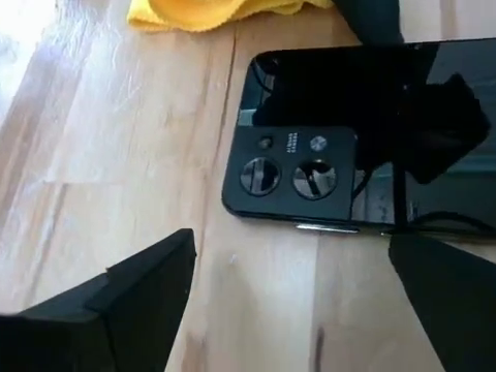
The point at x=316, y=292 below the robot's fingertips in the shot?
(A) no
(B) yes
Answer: (B)
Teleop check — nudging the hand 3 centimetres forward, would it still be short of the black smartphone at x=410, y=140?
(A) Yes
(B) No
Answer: (B)
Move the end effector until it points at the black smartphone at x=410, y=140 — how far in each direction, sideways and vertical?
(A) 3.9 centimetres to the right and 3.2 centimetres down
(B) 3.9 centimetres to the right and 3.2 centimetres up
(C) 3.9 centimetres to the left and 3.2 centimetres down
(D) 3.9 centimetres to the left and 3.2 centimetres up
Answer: (B)
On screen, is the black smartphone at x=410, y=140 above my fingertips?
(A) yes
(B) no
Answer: (A)
